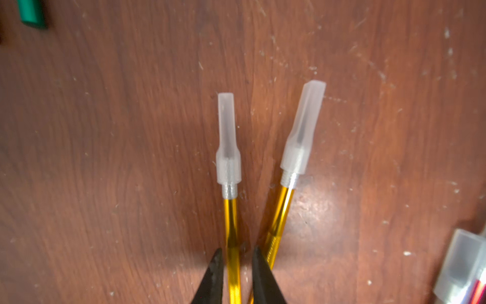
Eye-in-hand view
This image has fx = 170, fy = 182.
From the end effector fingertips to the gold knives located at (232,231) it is 12 mm.
